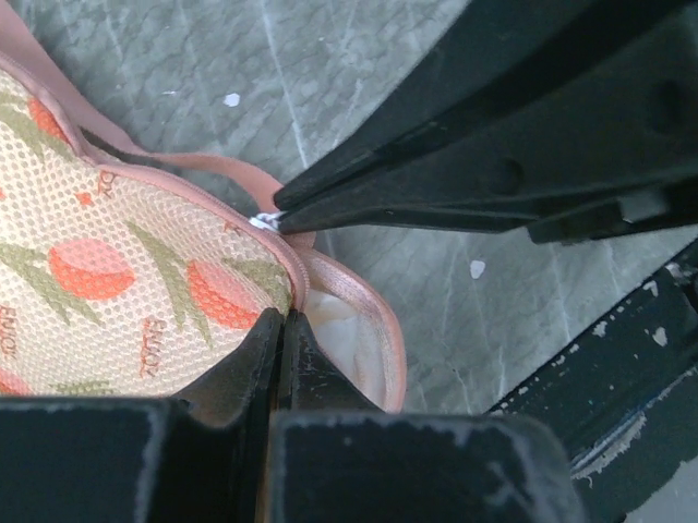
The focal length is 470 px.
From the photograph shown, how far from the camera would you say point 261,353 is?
0.101 metres

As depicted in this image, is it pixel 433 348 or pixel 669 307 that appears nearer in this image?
pixel 433 348

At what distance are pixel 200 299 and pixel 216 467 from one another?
4.77 inches

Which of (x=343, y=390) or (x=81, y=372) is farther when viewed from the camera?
(x=81, y=372)

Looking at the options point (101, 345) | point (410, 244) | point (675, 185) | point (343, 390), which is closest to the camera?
point (343, 390)

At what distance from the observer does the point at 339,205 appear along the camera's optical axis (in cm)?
13.4

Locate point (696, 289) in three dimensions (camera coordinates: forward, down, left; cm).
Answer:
(29.6, 1.7, -20.5)

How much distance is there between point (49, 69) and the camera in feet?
0.655

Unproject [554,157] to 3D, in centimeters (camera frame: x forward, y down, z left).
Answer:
(9.3, -2.0, -3.9)

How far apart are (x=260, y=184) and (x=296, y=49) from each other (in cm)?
7.1

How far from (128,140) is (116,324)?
0.100 metres

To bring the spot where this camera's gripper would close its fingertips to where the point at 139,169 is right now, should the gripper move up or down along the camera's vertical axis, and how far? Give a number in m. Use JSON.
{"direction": "up", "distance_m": 0.051}

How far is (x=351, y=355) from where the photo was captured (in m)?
0.174

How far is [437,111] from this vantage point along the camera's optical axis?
0.110 meters

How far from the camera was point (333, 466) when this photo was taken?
32 millimetres

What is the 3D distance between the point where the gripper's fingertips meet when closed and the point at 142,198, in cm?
6.7

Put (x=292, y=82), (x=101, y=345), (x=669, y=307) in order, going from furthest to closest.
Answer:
1. (x=669, y=307)
2. (x=292, y=82)
3. (x=101, y=345)

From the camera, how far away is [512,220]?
0.157m

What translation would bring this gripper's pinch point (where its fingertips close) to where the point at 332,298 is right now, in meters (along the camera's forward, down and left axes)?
(0.023, -0.005, -0.013)

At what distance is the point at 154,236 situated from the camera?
0.161m

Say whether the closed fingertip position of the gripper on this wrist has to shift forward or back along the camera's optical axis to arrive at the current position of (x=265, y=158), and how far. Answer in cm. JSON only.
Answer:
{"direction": "forward", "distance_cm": 8.9}

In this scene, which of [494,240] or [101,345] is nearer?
[101,345]

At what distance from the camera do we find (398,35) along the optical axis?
0.814 feet

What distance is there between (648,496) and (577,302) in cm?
13.5

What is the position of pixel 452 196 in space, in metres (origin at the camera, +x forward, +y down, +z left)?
(0.113, -0.015, -0.024)

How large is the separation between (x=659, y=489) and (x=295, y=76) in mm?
332

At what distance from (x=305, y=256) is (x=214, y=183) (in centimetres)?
8.9
